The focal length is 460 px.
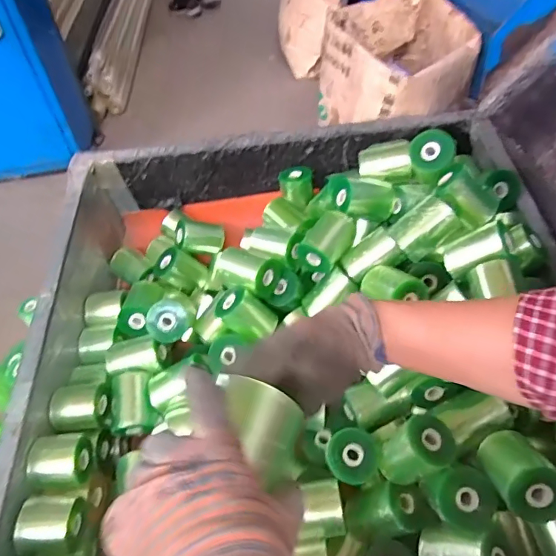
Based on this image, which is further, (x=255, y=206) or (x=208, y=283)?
(x=255, y=206)

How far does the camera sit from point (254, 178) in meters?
0.951

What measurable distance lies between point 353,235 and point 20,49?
3.353ft

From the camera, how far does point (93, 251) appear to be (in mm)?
902

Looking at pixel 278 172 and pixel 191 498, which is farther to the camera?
pixel 278 172

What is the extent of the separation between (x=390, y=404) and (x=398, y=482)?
101 mm

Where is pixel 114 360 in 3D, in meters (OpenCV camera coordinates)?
(-0.263, 0.133, 0.735)

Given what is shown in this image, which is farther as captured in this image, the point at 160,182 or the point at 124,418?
the point at 160,182

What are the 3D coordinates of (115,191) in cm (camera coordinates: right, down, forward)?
(-33.7, -18.1, 95.0)

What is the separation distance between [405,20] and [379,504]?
100.0 cm

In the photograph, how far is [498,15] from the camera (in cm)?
93.9

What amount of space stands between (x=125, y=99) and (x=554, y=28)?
1479 mm

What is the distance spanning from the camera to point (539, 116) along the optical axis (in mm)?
626

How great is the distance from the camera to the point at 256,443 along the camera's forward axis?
267mm

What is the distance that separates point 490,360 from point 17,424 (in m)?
0.572

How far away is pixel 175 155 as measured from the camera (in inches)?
35.39

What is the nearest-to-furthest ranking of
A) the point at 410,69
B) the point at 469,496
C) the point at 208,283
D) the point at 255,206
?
the point at 469,496
the point at 208,283
the point at 255,206
the point at 410,69

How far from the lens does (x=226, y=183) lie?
965 millimetres

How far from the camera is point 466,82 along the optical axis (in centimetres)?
91.1

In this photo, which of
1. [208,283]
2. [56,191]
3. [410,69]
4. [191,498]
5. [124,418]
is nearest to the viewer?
[191,498]

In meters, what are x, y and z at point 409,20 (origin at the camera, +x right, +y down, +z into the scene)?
(0.301, -0.588, 1.046)

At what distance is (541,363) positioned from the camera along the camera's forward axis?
0.300 m

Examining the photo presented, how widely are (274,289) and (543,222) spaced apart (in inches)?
17.26
